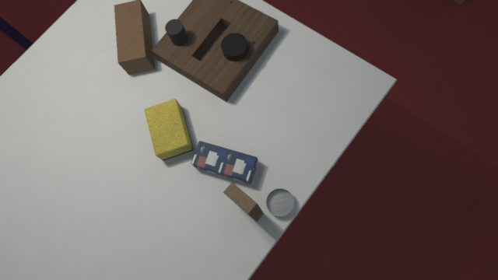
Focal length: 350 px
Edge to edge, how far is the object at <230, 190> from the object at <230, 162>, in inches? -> 1 in
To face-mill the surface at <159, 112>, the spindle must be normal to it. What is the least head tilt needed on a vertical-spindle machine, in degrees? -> 0 degrees
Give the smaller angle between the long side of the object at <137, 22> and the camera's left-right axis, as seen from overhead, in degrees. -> 80 degrees
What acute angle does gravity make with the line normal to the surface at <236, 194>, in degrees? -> 0 degrees
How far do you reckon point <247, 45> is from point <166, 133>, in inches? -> 9 in
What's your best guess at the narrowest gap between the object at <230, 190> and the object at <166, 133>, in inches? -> 5 in
